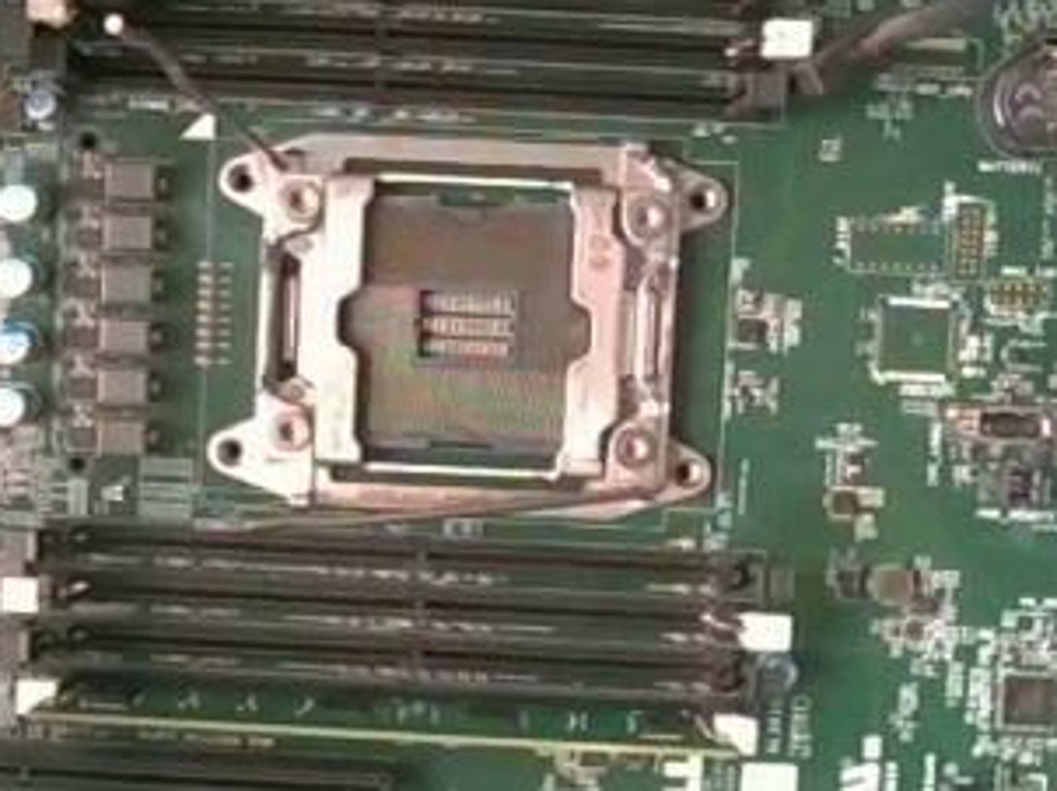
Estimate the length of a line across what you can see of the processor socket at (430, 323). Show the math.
Physical span: about 8.5 cm
Edges: (262, 317), (674, 333)
Span in the image = sqrt((674 - 262)^2 + (333 - 317)^2) = 412 px
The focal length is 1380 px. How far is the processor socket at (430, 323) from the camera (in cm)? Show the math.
Depth = focal length * physical span / span in the image = 1380 * 8.5 / 412 = 28.5 cm
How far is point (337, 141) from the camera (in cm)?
28.5
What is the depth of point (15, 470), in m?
0.291
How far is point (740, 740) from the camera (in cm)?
27.0
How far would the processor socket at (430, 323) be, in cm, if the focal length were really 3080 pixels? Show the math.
Depth = focal length * physical span / span in the image = 3080 * 8.5 / 412 = 63.5 cm
